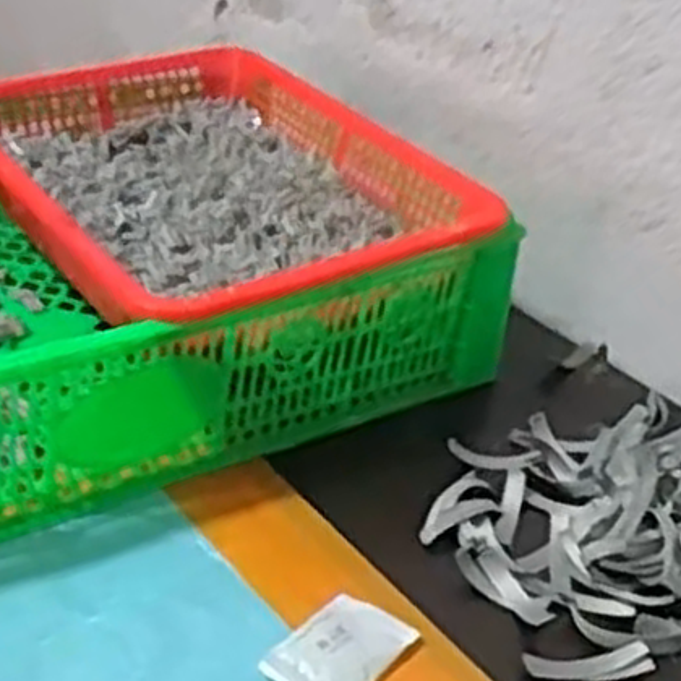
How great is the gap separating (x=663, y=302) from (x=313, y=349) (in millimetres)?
232

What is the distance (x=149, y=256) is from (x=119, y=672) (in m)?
0.282

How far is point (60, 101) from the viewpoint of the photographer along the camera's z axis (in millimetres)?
754

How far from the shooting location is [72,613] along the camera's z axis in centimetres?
50.2

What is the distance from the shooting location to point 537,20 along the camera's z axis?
727 millimetres

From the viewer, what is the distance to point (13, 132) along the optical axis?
727 mm

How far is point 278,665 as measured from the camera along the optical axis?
48.6 centimetres

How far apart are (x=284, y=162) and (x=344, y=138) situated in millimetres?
42

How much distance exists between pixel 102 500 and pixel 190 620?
0.092m

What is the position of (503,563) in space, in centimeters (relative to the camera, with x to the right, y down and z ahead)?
(7.6, 10.4, 56.2)

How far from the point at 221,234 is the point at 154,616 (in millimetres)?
266

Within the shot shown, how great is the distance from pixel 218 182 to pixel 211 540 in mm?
261

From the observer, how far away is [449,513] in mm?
583

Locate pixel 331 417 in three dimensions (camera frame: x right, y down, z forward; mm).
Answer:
(-5, 41, 643)

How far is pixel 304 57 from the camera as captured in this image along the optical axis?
918 mm

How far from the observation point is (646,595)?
555 mm

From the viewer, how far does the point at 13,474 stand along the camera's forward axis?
545mm

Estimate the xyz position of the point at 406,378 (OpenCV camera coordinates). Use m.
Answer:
(0.036, 0.021, 0.661)
